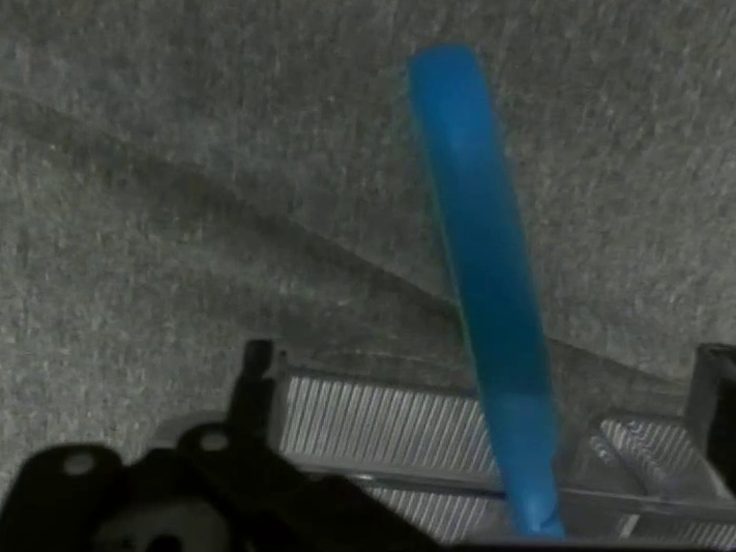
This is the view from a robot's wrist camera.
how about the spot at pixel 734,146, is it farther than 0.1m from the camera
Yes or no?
Yes.
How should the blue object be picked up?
Grip across its narrow width
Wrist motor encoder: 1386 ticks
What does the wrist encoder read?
1386 ticks
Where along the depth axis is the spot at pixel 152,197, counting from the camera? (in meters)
The estimated depth of the spot at pixel 152,197 from the camera is 0.195m.
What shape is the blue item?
Long and thin, rounded end
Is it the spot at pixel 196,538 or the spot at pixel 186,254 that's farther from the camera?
Given the spot at pixel 196,538 and the spot at pixel 186,254, the farther one from the lens is the spot at pixel 186,254.
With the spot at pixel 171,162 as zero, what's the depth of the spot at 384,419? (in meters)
From the camera, the spot at 384,419 is more distant than the spot at pixel 171,162 by 0.042m.
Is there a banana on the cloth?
No, there is no banana in view.
